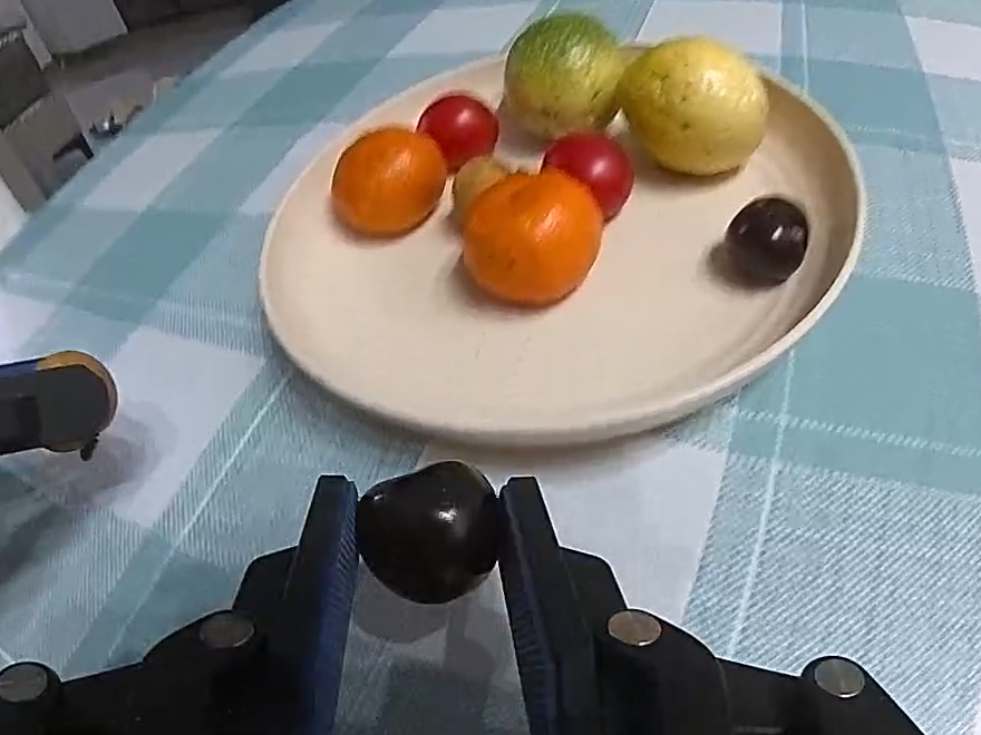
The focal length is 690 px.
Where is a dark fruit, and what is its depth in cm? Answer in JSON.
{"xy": [426, 528], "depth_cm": 11.4}
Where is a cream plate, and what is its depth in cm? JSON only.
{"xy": [382, 322], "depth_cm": 22.1}
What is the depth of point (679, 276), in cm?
19.7
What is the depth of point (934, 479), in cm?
13.1
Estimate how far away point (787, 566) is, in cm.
13.2
